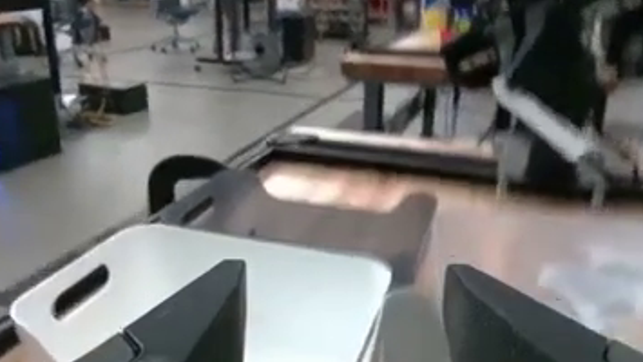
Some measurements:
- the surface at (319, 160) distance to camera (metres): 0.9
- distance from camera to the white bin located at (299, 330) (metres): 0.4
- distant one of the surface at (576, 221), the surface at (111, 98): surface at (111, 98)
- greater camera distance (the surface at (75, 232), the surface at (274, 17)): surface at (274, 17)
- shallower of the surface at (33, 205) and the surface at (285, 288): surface at (285, 288)
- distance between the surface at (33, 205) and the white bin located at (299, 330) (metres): 2.9
